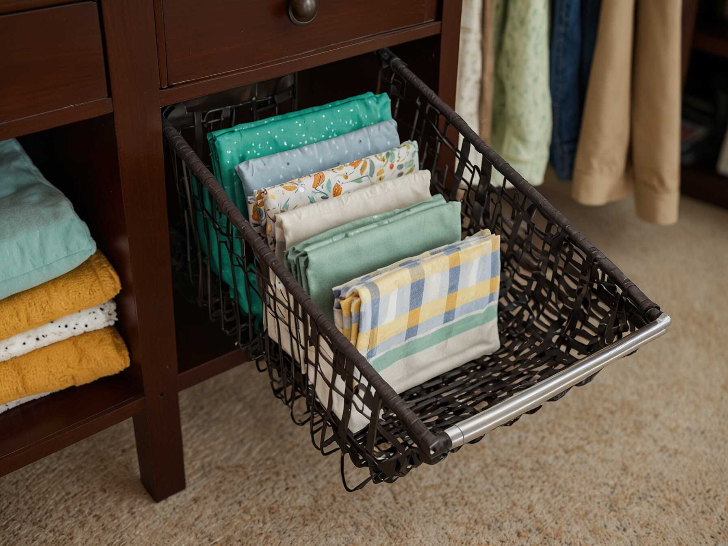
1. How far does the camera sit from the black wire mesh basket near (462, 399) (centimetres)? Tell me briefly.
Depth: 150 centimetres.
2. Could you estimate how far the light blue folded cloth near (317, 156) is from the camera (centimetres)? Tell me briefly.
About 152 centimetres.
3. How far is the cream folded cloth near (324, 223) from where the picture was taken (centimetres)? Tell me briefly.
Depth: 147 centimetres.
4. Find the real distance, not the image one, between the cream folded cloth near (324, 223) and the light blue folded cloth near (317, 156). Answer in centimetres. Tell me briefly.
I'd say 10 centimetres.
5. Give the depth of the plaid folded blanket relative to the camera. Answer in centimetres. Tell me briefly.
It's roughly 145 centimetres from the lens.
